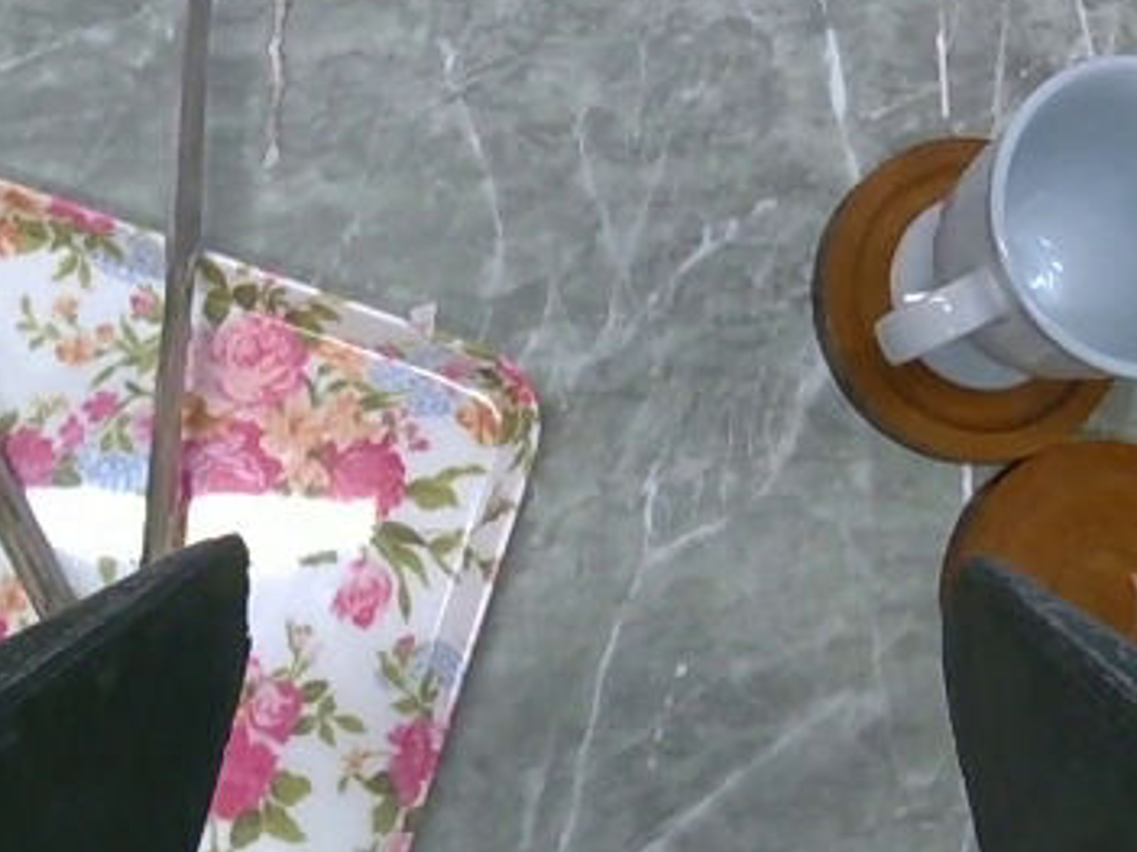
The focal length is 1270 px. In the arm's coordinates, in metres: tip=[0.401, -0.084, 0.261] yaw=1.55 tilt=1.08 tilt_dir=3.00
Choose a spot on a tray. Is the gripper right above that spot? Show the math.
Tray: pixel (312, 613)
Spot straight below the gripper: (451, 626)
Offset right in the image ≈ -0.040 m
Offset up in the image ≈ 0.003 m
Image right, in the arm's axes = (cos(yaw), sin(yaw)) = (cos(1.55), sin(1.55)) = (0.021, 1.000)
Image up, in the arm's axes = (-sin(yaw), cos(yaw)) = (-1.000, 0.021)
Move = offset right × image right + offset up × image up = -0.040 × (0.021, 1.000) + 0.003 × (-1.000, 0.021) = (-0.004, -0.040) m
Target = tip + move = (0.401, -0.084) + (-0.004, -0.040) = (0.397, -0.124) m
Length of the move = √((-0.004)² + (-0.040)²) = 0.040 m
Lined up (within 0.02 m)? 0.040 ≥ 0.02, so no
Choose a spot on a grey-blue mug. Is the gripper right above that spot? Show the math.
Grey-blue mug: pixel (1115, 221)
Spot straight below the gripper: (451, 626)
Offset right in the image ≈ 0.186 m
Offset up in the image ≈ 0.120 m
Image right, in the arm's axes = (cos(yaw), sin(yaw)) = (cos(1.55), sin(1.55)) = (0.021, 1.000)
Image up, in the arm's axes = (-sin(yaw), cos(yaw)) = (-1.000, 0.021)
Move = offset right × image right + offset up × image up = 0.186 × (0.021, 1.000) + 0.120 × (-1.000, 0.021) = (-0.116, 0.189) m
Target = tip + move = (0.401, -0.084) + (-0.116, 0.189) = (0.285, 0.105) m
Length of the move = √((-0.116)² + 0.189²) = 0.222 m
Lined up (within 0.02 m)? 0.222 ≥ 0.02, so no
